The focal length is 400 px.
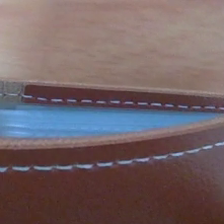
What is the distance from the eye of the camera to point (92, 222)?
6.5 cm

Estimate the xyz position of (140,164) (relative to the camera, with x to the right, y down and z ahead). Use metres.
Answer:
(0.004, 0.008, 0.065)

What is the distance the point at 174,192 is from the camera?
0.231ft

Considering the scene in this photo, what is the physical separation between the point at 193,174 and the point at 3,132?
0.122ft

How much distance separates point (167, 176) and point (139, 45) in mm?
43

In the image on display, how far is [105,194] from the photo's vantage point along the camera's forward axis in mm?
65

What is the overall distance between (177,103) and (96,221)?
0.110 ft

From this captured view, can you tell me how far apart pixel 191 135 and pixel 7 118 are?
1.39 inches

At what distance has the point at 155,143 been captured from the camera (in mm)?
65

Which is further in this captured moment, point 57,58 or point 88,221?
point 57,58

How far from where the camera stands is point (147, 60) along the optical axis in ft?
0.337

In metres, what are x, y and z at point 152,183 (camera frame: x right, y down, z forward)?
(0.007, 0.012, 0.068)

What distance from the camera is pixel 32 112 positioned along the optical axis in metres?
0.079

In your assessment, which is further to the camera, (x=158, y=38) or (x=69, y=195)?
(x=158, y=38)

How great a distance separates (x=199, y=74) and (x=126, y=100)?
0.028 metres

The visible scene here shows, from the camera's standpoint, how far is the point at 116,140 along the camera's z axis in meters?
0.063

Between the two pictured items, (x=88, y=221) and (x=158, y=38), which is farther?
(x=158, y=38)

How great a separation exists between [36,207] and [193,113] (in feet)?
0.137

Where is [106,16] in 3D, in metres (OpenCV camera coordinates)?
(-0.001, -0.024, 0.099)

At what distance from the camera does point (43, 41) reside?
101 mm

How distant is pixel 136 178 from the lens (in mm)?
66
